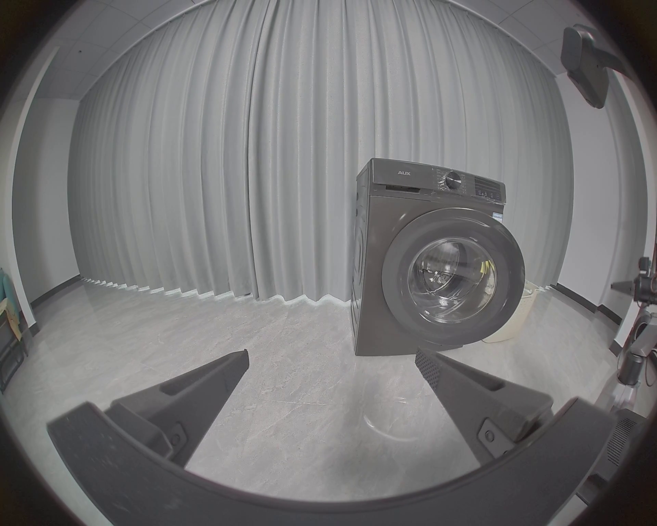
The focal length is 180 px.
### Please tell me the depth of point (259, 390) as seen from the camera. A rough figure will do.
around 60 cm

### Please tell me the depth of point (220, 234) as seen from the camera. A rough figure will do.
around 112 cm

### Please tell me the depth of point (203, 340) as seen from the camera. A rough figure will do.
around 83 cm

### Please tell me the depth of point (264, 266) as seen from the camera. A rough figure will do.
around 119 cm

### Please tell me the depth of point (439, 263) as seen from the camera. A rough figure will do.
around 64 cm

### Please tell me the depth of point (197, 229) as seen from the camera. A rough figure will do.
around 111 cm

